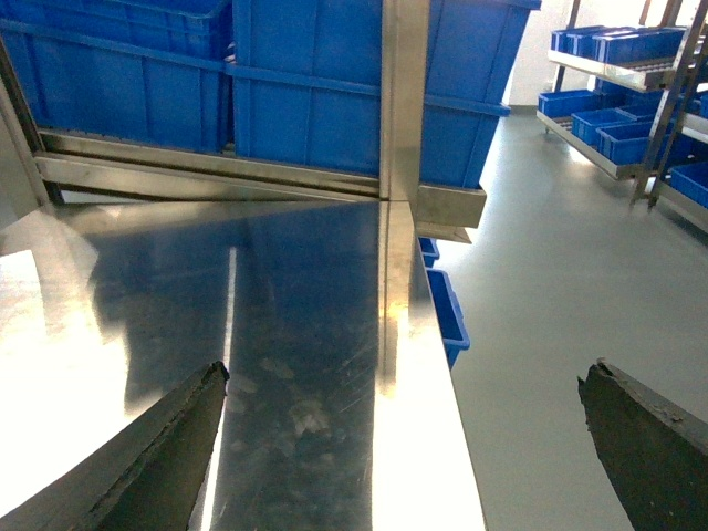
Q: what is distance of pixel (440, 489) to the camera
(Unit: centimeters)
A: 29.8cm.
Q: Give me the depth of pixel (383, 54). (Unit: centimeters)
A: Close to 63.7cm.
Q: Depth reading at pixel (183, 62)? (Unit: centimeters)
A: I'd estimate 75.3cm.
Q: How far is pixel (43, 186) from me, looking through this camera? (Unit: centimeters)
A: Pixel (43, 186) sits about 73.9cm away.
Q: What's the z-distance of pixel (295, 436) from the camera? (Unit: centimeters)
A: 33.6cm or so.
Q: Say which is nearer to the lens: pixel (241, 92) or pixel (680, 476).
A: Going with pixel (680, 476).
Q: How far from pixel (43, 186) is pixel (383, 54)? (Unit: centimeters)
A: Approximately 59.9cm.
